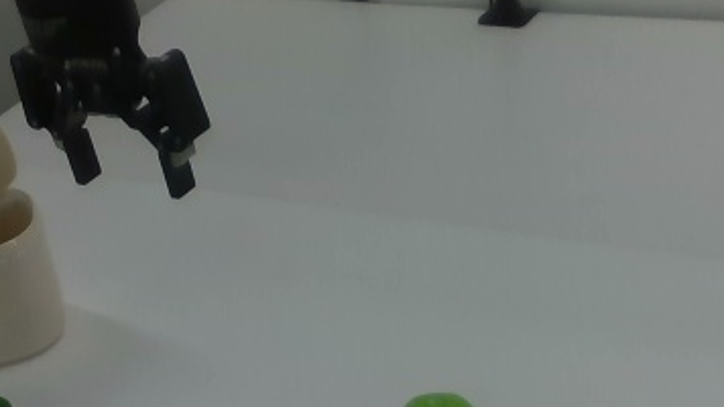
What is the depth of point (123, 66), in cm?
81.4
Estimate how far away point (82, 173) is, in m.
0.906
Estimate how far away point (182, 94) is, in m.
0.814
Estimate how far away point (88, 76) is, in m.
0.837
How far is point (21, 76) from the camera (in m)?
0.874
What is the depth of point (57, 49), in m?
0.800
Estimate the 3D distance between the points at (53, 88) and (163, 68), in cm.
13.1
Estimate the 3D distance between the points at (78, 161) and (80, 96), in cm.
6.4
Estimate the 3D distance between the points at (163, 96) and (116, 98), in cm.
3.8
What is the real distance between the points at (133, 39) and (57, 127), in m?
0.105
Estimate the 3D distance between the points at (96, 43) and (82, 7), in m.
0.026
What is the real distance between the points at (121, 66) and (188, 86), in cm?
4.6
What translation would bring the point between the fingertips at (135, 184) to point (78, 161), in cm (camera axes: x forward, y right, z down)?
1.0, -4.3, -1.7
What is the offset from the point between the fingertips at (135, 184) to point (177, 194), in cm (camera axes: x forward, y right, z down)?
-3.5, 3.5, 1.0
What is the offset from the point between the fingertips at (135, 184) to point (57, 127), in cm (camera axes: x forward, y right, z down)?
-0.8, -5.4, -4.0
